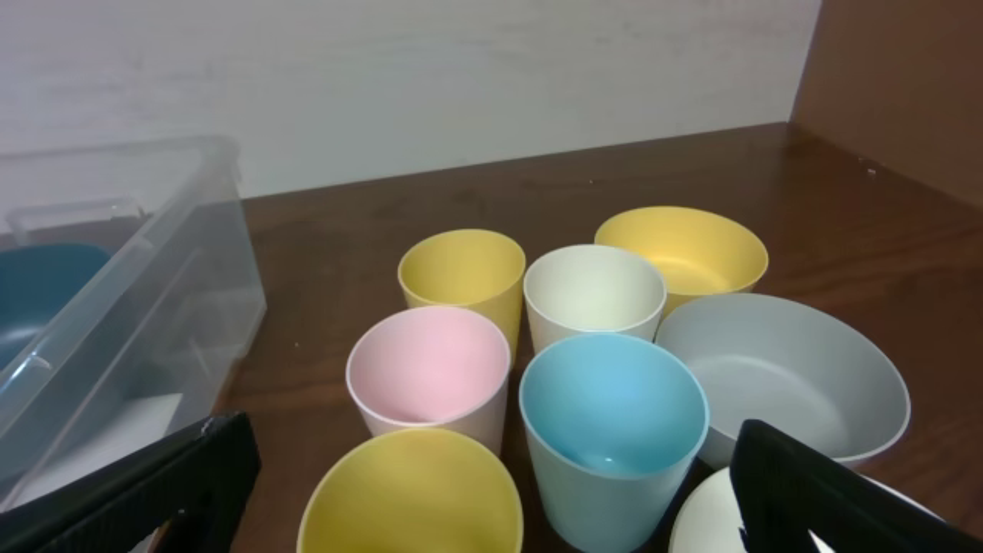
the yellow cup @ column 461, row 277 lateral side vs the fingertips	left
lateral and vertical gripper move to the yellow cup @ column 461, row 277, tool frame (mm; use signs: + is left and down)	[19, 70]
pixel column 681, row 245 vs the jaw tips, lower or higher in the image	higher
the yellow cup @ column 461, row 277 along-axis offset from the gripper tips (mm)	232
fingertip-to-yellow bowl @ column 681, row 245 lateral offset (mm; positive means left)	-159
